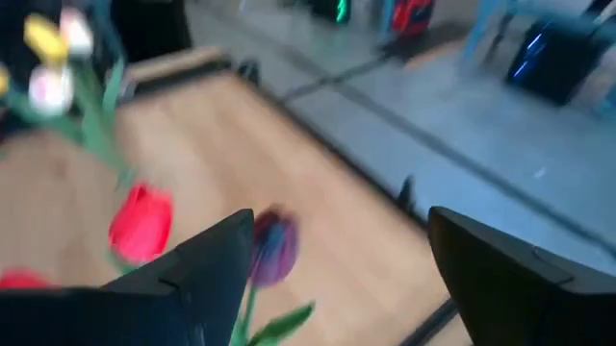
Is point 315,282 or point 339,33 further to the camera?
point 339,33

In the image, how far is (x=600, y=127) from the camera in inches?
83.84

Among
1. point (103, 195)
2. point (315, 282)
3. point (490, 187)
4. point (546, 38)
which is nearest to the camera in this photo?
point (315, 282)

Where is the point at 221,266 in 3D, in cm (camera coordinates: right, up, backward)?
(-2.1, -2.4, -7.8)

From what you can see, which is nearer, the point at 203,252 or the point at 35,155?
the point at 203,252

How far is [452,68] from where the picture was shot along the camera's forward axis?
2.708 m

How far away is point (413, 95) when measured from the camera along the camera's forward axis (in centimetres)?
238.9

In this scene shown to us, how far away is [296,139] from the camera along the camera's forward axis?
0.723 m

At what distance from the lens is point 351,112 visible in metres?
2.209

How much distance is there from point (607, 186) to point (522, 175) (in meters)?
0.459

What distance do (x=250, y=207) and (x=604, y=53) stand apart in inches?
104.44

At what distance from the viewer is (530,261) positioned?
6.7cm

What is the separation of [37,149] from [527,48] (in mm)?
2869

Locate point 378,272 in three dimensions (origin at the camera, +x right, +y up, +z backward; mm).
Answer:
(113, -160, -487)

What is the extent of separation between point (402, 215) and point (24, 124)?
0.887m

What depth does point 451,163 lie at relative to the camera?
1850mm

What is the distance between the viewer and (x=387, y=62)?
2.781 meters

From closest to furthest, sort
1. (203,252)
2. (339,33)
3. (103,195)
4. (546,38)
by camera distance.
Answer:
1. (203,252)
2. (103,195)
3. (546,38)
4. (339,33)

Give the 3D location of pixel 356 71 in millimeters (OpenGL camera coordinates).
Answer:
(428, 844, -2660)

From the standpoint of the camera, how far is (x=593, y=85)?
2284 mm

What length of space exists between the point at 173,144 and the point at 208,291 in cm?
70.1

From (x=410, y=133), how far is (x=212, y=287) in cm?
212.4

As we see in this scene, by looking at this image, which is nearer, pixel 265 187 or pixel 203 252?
pixel 203 252
